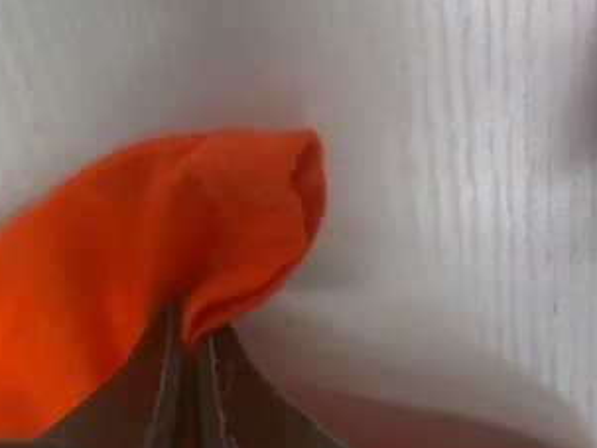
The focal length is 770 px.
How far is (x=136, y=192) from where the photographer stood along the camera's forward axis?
13.9 cm

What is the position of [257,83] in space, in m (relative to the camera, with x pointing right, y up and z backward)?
(-0.008, 0.025, -0.136)

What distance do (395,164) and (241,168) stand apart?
2.9 cm

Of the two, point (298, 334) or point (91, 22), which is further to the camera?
point (298, 334)

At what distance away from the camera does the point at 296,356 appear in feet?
0.53

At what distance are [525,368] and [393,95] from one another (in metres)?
0.06

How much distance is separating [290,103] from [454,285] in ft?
0.16

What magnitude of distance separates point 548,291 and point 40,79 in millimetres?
104

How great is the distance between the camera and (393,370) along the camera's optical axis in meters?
0.16

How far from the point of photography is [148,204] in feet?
0.45

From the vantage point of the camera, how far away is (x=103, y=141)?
0.14 metres

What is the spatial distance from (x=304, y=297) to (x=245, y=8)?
58mm

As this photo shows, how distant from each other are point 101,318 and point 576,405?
99mm

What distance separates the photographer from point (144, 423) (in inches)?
3.37

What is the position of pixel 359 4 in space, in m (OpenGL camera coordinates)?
(0.010, 0.037, -0.130)

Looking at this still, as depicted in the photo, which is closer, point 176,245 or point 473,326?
point 176,245

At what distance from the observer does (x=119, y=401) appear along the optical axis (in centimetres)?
9.3

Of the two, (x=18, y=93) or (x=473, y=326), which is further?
(x=473, y=326)

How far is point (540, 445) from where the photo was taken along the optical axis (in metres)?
0.17

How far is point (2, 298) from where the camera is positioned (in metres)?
0.15

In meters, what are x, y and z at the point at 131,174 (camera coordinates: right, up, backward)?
(-0.031, 0.009, -0.137)
